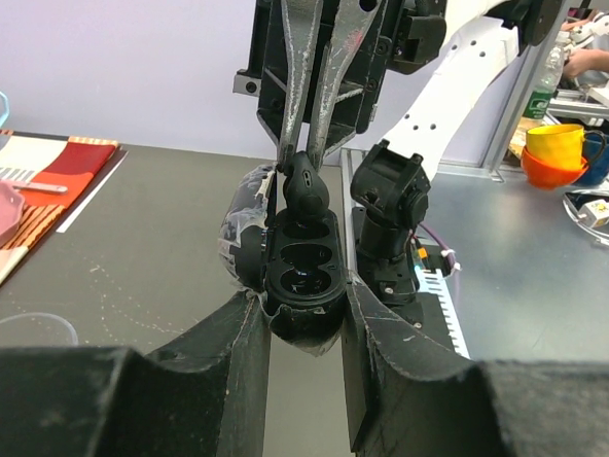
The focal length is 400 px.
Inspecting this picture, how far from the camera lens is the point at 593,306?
519 mm

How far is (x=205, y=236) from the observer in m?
0.56

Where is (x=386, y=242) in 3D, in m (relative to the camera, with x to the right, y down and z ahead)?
(0.103, 0.018, 0.507)

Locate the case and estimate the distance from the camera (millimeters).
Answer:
(302,275), 117 millimeters

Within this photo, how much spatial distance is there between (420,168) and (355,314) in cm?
37.3

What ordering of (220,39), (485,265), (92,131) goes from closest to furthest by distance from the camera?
(485,265) → (220,39) → (92,131)

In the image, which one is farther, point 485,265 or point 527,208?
point 527,208

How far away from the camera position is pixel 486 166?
31.22 inches

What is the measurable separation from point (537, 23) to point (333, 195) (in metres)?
0.36

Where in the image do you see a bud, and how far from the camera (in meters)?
(305, 192), 0.140 meters

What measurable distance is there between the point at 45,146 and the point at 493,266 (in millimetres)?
751

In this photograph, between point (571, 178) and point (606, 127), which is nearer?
point (571, 178)

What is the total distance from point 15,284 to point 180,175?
0.29 metres

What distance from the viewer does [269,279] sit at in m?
0.11

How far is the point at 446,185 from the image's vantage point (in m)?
0.73

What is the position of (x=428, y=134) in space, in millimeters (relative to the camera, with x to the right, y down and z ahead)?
(140, -107, 455)

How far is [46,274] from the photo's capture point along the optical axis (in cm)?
47.2

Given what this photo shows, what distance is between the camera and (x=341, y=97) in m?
0.19

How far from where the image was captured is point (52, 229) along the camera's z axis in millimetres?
536
